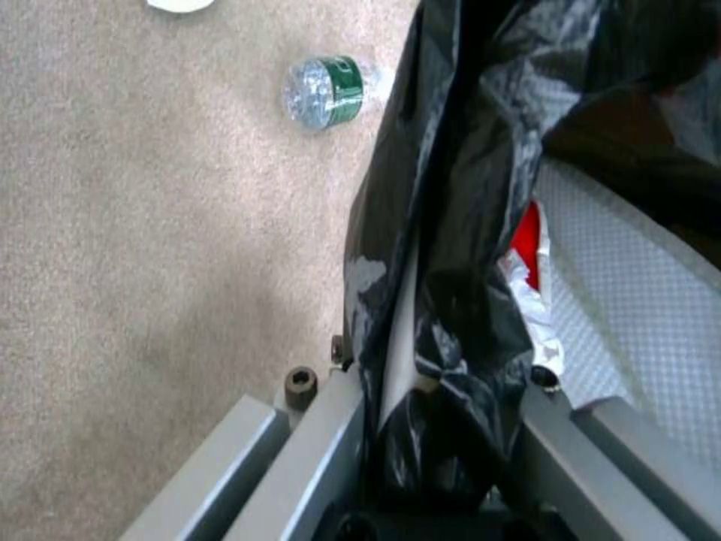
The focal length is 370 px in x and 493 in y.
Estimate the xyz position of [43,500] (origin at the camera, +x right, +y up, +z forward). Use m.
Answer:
(-0.250, -0.137, 0.287)

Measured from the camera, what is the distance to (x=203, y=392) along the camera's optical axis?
1.235 ft

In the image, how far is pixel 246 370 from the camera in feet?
1.349

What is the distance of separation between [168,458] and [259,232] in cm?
19.5

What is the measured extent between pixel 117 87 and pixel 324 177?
24.2cm

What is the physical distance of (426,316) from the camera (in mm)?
83

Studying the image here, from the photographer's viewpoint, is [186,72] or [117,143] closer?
[117,143]

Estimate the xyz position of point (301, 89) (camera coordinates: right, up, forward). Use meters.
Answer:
(-0.065, 0.150, 0.409)

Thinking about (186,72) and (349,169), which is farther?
(349,169)

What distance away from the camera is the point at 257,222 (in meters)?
0.417

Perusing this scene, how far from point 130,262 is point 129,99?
0.107m

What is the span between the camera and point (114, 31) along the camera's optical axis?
308 millimetres

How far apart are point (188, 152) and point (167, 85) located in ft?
0.159

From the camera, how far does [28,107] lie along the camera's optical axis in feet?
0.900

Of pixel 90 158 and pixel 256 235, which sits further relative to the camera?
pixel 256 235

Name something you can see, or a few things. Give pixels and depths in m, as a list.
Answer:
- green label (345, 90): 0.416 m

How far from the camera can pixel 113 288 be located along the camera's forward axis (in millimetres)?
318

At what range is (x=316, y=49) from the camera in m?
0.471
